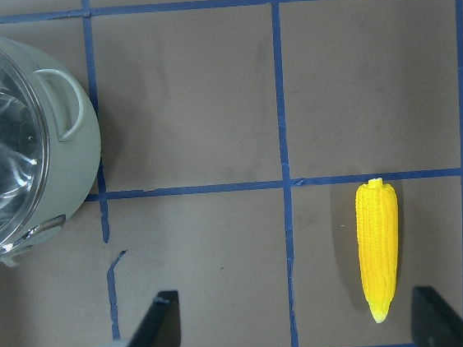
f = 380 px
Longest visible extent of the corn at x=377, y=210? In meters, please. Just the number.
0.184

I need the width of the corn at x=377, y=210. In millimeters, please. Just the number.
47

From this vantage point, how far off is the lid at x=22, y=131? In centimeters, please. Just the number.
45.7

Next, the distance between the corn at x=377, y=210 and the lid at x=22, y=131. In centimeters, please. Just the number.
43.7

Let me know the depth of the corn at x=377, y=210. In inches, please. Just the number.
18.2

